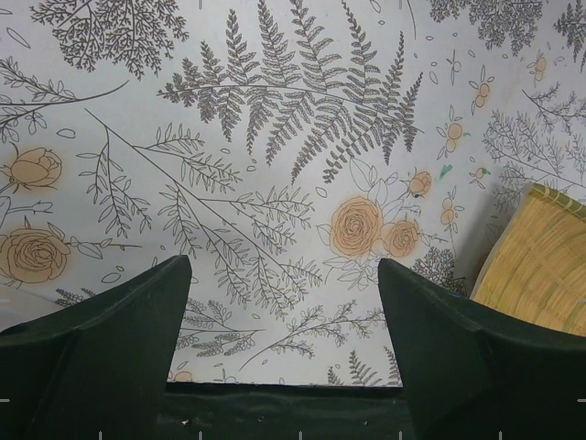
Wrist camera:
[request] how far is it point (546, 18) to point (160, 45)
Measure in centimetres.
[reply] 27
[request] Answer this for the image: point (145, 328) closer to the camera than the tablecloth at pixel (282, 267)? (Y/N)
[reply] Y.
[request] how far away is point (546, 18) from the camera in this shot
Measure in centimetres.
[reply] 26
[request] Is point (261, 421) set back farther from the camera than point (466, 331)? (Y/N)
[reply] Y.
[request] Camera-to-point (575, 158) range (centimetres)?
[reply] 31
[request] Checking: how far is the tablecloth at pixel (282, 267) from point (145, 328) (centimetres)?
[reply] 12
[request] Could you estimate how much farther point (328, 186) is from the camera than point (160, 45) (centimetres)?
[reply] 5
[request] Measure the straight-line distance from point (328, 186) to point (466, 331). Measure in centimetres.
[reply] 15
